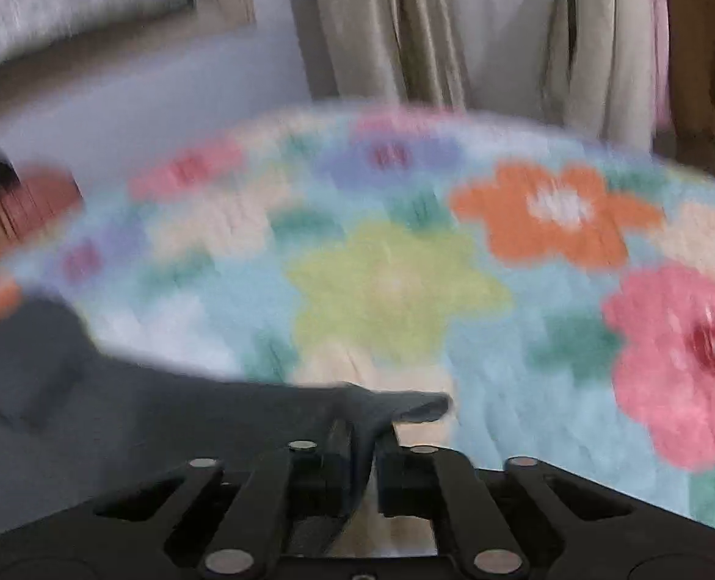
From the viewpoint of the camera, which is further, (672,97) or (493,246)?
(672,97)

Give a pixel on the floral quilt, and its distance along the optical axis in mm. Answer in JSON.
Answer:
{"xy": [402, 283], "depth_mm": 287}

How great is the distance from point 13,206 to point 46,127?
312mm

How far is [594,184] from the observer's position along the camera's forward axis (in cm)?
35.6

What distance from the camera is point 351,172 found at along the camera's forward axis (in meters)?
0.434

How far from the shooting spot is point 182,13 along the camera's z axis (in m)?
0.809

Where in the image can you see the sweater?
(126,410)

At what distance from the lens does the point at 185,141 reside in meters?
0.949

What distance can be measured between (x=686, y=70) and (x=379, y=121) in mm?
487

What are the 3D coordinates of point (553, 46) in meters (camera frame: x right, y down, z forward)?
(0.384, -0.495, 0.754)

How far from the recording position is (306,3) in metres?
0.987

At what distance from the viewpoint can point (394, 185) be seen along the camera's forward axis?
39.8 cm

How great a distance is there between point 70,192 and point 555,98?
87.7 centimetres

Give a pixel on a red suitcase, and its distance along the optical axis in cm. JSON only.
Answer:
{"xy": [35, 197], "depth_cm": 52.1}

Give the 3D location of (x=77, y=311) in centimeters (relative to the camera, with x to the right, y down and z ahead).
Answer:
(-22.8, 1.4, 32.2)

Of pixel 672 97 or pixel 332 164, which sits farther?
pixel 672 97

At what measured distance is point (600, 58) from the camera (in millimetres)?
590

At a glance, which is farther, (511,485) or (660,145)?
(660,145)

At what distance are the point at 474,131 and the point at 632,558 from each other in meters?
0.503

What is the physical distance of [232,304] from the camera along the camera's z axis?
0.980 feet
